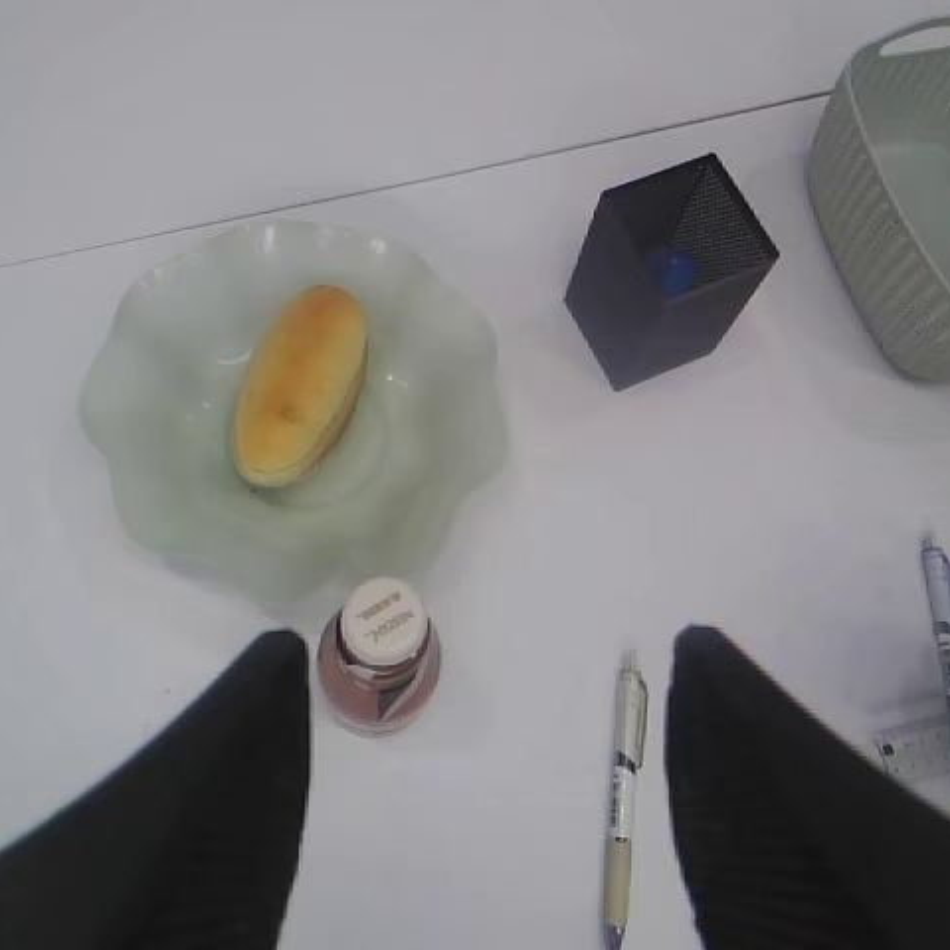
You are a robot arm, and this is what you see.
Seen from the camera, in which direction would pushing the coffee at x=377, y=656 sideways never bring it nearer to the lone pen at x=628, y=794: left or right?
Answer:
Left.
Which way could the coffee at x=377, y=656 slide in the image and risk hitting the lone pen at x=628, y=794, left or right?
Answer:
Right.
